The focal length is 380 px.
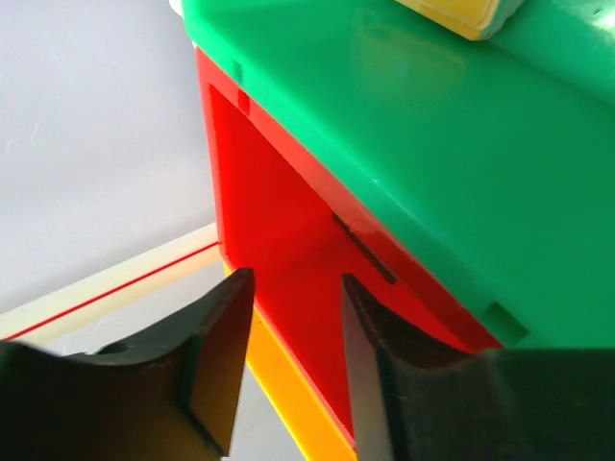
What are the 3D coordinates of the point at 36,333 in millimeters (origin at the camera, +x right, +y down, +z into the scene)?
(-148, 54, 202)

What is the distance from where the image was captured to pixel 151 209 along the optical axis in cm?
38.3

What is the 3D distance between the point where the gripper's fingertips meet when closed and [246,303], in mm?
25

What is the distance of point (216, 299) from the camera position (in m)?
0.108

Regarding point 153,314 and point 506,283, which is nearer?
point 506,283

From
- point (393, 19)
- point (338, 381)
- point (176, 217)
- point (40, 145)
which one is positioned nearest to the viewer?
point (393, 19)

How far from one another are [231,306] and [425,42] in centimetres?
9.7

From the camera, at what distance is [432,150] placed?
0.083 metres

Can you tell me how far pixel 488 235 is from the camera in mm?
70

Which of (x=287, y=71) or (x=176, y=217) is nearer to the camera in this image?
(x=287, y=71)

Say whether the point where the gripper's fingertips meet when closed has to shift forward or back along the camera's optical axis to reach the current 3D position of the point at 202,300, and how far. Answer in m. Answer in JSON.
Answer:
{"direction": "back", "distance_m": 0.042}

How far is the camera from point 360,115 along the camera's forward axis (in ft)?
0.289

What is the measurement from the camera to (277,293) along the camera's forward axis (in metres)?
0.208

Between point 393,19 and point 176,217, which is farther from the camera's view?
point 176,217

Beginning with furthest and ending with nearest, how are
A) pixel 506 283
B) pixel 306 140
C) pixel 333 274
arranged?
1. pixel 333 274
2. pixel 306 140
3. pixel 506 283

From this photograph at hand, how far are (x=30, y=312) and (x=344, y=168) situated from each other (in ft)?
0.691

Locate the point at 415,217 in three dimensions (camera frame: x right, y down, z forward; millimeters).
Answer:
(20, -3, 72)

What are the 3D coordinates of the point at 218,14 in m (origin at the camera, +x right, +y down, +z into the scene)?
(-0.028, -0.068, 0.115)

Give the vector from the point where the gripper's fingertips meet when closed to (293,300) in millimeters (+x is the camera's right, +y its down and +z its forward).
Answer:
(-3, 17, 56)

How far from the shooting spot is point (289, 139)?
0.101m

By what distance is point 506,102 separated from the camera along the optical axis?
0.097 meters

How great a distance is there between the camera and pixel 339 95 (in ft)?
0.304

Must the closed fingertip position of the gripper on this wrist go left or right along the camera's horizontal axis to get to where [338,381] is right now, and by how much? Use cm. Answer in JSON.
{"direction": "right", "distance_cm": 2.0}

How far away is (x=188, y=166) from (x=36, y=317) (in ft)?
0.741

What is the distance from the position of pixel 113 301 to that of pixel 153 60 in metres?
0.254

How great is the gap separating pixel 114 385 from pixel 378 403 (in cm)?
4.1
